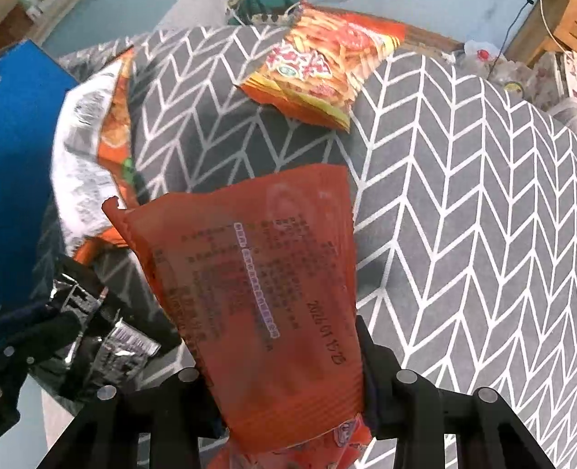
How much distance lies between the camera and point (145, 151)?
0.192 meters

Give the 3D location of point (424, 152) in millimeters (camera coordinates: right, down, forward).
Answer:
(89, -56, 167)

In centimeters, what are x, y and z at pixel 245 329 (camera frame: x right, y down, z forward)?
(-1.3, 2.8, 8.0)

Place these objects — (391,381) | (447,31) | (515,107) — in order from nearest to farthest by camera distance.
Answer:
(391,381)
(515,107)
(447,31)

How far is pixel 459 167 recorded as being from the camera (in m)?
0.162

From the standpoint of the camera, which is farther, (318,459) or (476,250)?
(476,250)

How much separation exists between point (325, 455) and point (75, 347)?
5.73 inches

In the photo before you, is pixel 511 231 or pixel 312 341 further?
pixel 511 231

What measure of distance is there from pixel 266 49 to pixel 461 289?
22.9cm

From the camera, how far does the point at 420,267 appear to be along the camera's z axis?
15.4 centimetres

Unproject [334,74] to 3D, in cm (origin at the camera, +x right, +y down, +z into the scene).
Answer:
(2.7, -9.7, 15.0)

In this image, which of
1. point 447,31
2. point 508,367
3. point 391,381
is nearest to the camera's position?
point 391,381

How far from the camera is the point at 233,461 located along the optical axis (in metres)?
0.080

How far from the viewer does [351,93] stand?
0.166m

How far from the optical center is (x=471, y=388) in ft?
0.444

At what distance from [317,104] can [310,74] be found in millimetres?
20

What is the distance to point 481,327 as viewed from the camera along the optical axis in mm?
143

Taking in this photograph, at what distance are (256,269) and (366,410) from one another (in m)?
0.057

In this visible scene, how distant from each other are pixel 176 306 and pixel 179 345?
0.103m

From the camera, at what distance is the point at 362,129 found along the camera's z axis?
17.4 cm

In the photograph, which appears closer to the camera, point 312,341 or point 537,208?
point 312,341

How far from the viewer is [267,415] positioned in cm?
7.0

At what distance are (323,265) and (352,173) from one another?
9.6 centimetres
